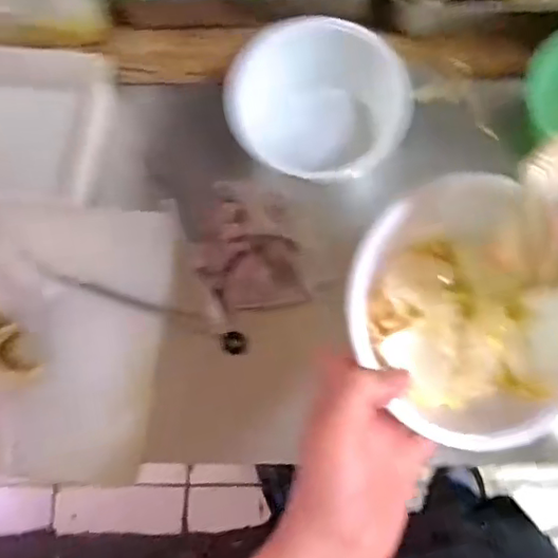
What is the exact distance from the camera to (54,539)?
155.7 cm

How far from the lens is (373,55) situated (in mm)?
593

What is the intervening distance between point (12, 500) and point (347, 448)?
142.2 centimetres

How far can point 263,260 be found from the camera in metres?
0.621

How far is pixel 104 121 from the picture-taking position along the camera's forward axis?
686 millimetres

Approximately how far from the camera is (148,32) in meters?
0.674

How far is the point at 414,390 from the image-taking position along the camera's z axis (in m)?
0.395

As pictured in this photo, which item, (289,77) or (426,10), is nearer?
(289,77)

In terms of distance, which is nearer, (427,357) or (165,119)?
(427,357)

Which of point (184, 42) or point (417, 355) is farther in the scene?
point (184, 42)

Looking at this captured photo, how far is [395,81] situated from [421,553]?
434 millimetres

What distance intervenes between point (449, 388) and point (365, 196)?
30.0 cm

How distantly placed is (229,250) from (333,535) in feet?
1.115

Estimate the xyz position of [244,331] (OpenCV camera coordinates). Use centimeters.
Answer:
(-3.1, 5.4, 64.3)

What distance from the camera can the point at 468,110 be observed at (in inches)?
26.12

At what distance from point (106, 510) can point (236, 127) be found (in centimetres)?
123.7

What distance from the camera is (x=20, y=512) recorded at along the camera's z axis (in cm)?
153.1

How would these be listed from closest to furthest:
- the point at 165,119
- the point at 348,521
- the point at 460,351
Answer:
the point at 348,521 → the point at 460,351 → the point at 165,119

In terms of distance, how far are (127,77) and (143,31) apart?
2.29 inches

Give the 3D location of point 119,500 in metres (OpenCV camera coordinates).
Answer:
(-0.372, 0.537, 1.554)

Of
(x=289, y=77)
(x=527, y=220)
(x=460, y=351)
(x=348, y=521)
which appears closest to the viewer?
(x=527, y=220)

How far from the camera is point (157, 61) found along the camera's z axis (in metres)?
0.696

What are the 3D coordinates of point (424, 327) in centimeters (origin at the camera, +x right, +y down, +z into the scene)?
(9.8, 3.2, 39.8)
